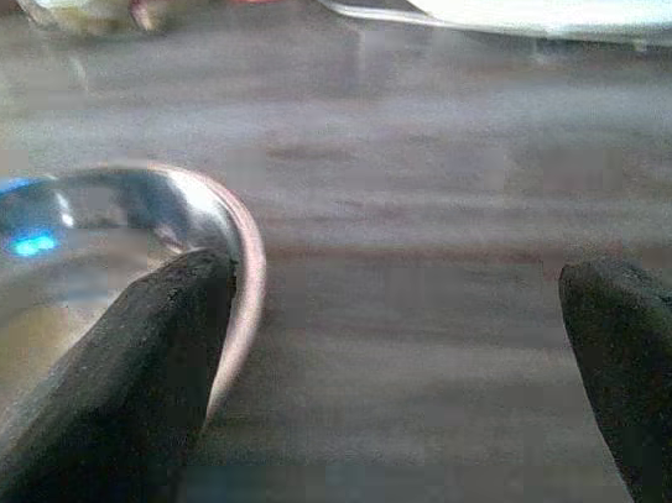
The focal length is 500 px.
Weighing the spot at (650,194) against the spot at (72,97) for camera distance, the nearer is the spot at (650,194).
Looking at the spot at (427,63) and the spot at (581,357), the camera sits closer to the spot at (581,357).
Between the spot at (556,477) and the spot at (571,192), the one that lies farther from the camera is the spot at (571,192).
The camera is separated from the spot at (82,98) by 13 inches.
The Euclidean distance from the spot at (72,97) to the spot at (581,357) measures 14 inches.
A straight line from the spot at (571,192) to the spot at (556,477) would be 5 inches long.
